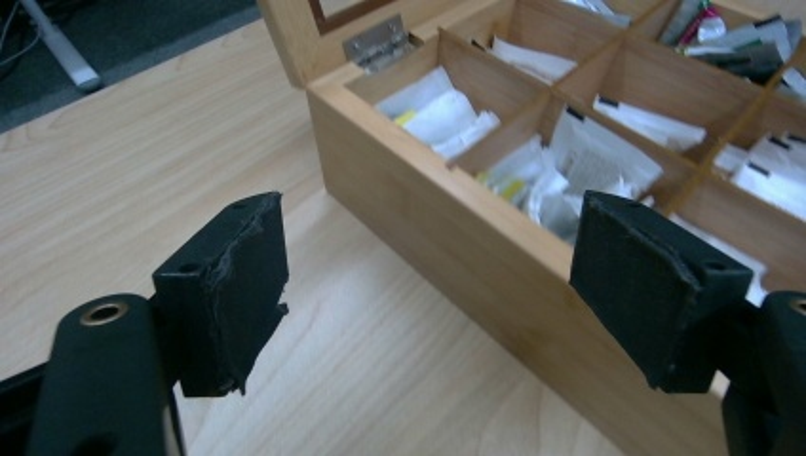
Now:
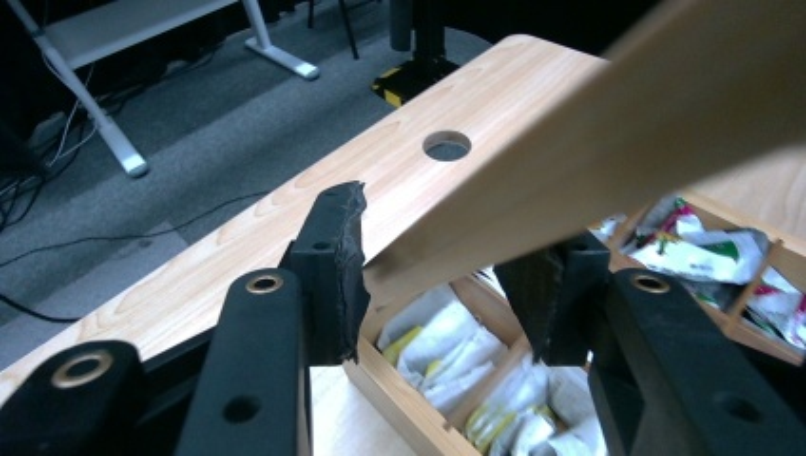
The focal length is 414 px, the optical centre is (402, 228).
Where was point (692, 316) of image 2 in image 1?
on the gripper
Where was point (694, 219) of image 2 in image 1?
[718, 22]
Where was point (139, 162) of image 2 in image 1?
[91, 76]
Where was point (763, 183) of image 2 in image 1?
hidden
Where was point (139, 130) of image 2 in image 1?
[91, 43]
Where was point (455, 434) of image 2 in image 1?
[460, 173]
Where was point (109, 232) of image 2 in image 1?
hidden
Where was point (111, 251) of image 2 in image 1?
hidden
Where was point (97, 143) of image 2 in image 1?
[41, 53]
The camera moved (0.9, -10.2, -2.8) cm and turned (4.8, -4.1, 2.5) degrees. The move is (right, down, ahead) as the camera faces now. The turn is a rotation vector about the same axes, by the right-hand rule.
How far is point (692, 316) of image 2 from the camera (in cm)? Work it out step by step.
Same point in image 1: it moves with the camera, so can't triangulate
Estimated depth: about 6.4 cm
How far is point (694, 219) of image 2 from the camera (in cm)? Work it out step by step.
Same point in image 1: (718, 22)
Lens distortion: small
Without the rotation = (718, 22) rotated by (-4.8, 4.1, -2.5) degrees = (745, 39)
Disparity in y = 39 - 219 = -180 px
Pixels from centre = 39 - 228 = -189 px
Depth = (focal length * move down - pixels from centre * move ahead) / disparity = (414 * (-10.2) - (-189) * (-2.8)) / (-180) = (-4222.8 - 529.2) / (-180) = -4752 / (-180) = 26.4 cm
